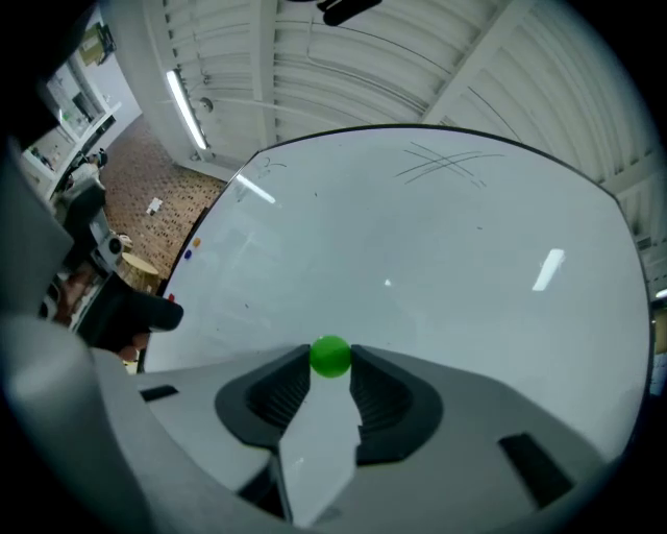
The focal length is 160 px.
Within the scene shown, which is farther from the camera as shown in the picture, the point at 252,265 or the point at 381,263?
the point at 252,265

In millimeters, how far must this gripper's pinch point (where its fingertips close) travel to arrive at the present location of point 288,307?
89

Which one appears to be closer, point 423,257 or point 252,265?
point 423,257

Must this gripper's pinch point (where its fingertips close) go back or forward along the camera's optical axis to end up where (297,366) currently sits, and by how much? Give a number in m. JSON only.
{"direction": "back", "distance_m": 0.020}

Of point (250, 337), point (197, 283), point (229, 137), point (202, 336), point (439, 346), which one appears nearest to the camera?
point (439, 346)

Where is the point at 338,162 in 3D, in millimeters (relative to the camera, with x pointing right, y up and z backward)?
(10, 201, -278)

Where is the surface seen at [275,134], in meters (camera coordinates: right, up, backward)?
(-0.725, 1.636, -1.575)

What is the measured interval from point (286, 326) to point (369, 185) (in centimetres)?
23.0

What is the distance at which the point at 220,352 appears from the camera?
18.7 centimetres

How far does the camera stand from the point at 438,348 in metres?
0.12

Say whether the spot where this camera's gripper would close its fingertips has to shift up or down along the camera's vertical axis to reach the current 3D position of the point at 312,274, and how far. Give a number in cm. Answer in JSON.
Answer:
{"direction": "up", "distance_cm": 4.0}

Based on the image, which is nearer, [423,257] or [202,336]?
[423,257]

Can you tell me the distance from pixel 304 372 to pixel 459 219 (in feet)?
0.73

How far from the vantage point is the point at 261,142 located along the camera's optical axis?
62.55 inches

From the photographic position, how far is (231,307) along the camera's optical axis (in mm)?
213

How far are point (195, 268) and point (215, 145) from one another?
122.35 inches

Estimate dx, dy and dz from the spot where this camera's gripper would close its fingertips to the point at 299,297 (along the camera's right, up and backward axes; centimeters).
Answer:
(-3.3, 1.3, -7.6)

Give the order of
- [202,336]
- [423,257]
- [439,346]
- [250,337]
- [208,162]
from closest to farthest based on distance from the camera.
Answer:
[439,346] → [423,257] → [250,337] → [202,336] → [208,162]

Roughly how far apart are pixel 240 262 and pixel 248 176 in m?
0.33

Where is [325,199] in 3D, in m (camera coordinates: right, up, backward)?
(-0.012, 0.103, -0.240)

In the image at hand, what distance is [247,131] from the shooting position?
1.58 metres

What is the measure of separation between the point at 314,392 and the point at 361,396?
3.02 inches

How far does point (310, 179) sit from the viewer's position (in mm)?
280

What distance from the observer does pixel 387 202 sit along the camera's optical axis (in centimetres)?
19.9

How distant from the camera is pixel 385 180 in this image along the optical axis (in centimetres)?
21.8

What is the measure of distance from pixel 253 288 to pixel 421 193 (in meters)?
0.27

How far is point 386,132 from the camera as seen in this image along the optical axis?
28.4 centimetres
